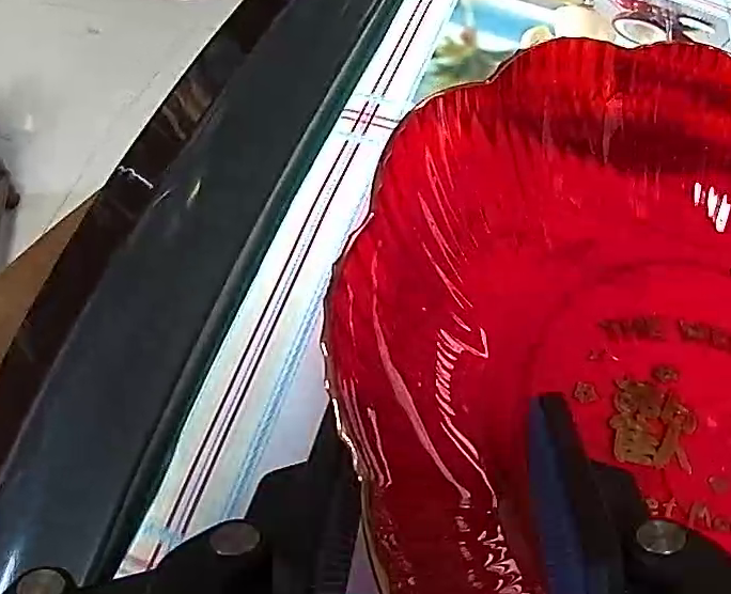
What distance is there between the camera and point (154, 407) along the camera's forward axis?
0.150m

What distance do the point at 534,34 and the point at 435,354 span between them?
0.507 feet

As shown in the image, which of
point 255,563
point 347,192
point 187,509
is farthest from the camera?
point 347,192

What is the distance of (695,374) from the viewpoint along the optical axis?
15.8 cm

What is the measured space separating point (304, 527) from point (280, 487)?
0.012 metres

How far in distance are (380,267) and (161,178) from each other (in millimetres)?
82

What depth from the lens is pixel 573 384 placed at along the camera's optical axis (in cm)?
15.5

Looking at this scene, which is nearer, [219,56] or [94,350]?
[94,350]

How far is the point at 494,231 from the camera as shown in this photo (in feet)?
0.545

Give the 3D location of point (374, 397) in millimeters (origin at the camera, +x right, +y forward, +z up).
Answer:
(2, 131, -20)

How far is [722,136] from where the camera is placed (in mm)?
177

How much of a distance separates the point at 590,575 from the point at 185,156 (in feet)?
0.535

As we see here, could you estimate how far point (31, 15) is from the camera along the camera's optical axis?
139.7cm

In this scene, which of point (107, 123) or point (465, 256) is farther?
point (107, 123)

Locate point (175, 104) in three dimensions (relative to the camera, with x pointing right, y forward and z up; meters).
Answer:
(-0.066, 0.211, 0.064)

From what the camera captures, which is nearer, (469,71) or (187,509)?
(187,509)

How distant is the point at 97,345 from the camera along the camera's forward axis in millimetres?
157

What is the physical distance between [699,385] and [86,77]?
4.610ft

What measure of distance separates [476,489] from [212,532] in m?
0.063

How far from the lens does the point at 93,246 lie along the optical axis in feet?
0.581

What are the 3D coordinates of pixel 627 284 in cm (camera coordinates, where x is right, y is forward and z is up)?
(7.2, 17.1, 0.3)

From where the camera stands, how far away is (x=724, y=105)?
0.174 m

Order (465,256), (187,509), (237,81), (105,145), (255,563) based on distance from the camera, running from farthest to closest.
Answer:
(105,145) > (237,81) > (465,256) > (187,509) > (255,563)
